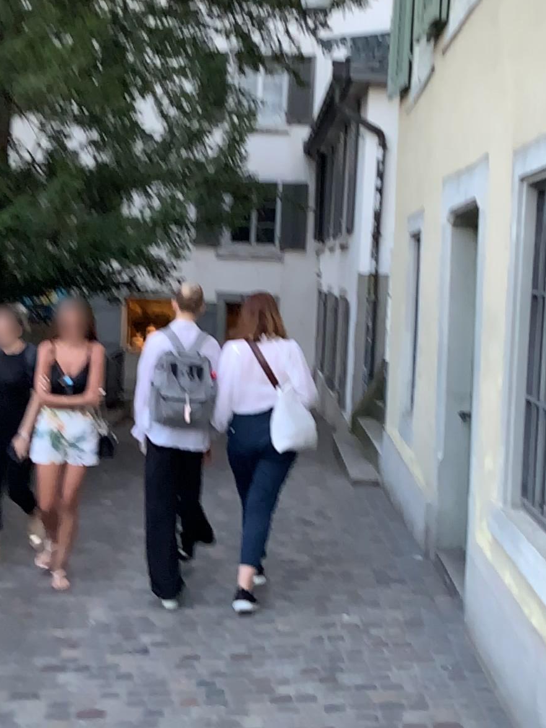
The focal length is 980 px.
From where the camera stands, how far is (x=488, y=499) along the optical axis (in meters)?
4.34

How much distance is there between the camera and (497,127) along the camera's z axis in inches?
171

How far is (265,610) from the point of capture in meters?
4.88

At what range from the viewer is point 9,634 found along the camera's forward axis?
4.58 meters

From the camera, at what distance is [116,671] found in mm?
4108

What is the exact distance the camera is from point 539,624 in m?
3.33

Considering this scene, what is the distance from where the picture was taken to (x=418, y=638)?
442cm

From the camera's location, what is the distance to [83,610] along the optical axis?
4.93 meters

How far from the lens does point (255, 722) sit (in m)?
3.59
